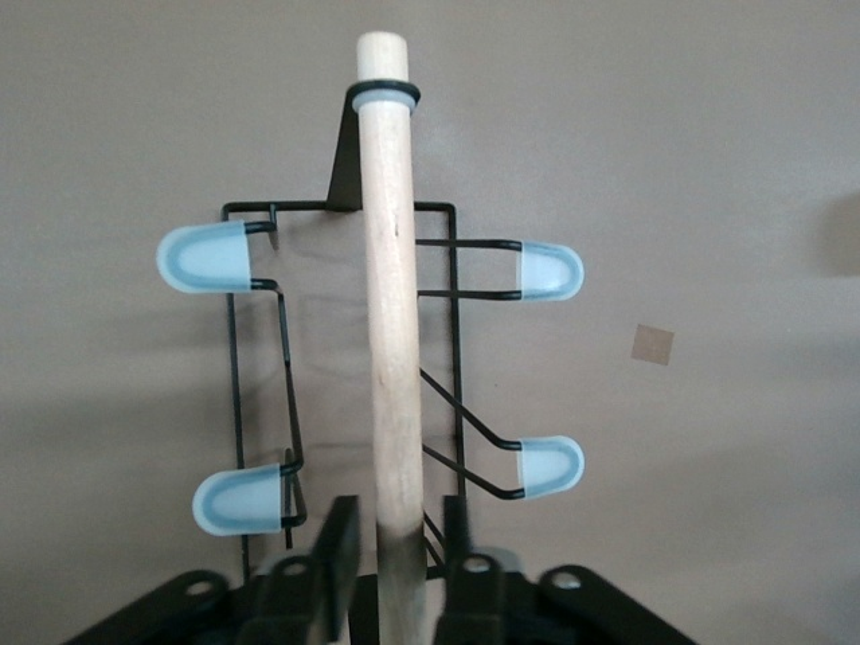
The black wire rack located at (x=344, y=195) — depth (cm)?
26.7 cm
